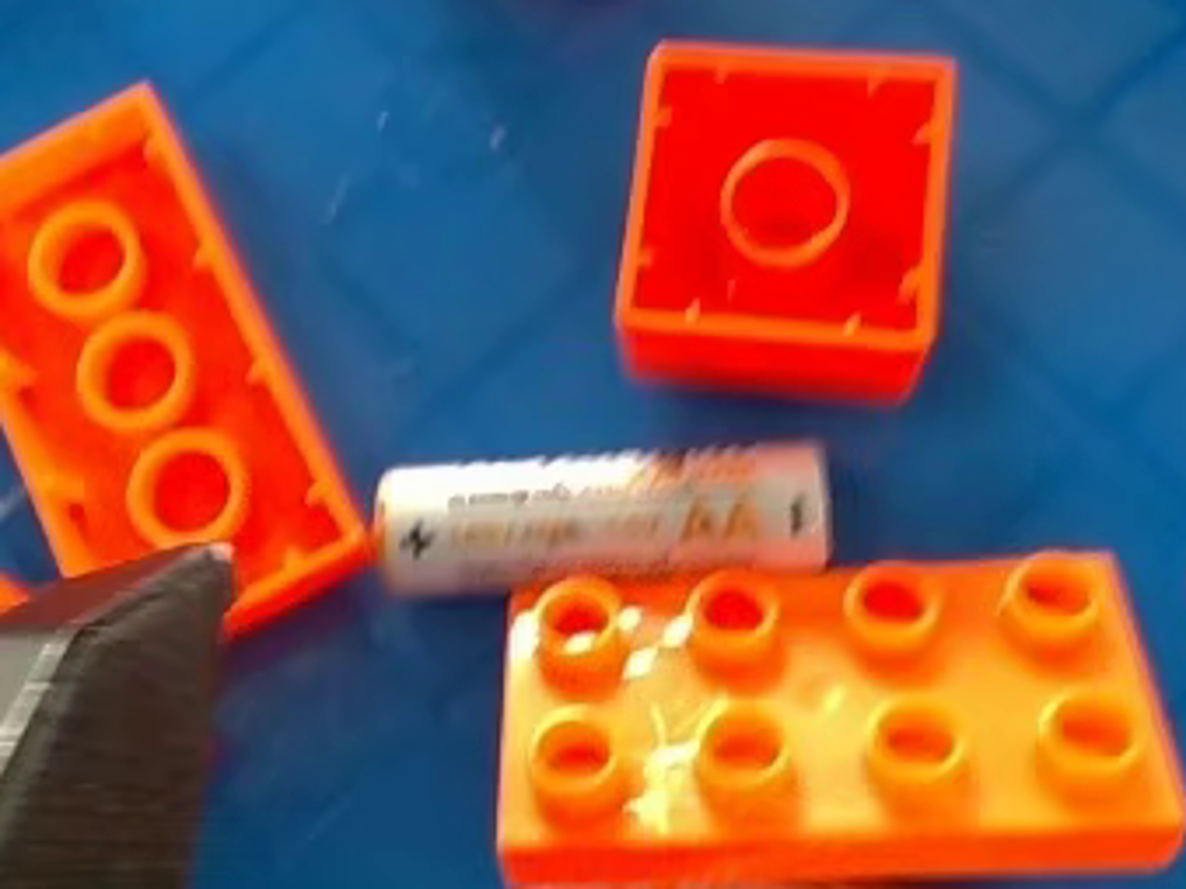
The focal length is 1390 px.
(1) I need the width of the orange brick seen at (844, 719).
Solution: 2.9 cm
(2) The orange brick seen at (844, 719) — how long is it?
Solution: 5.8 cm
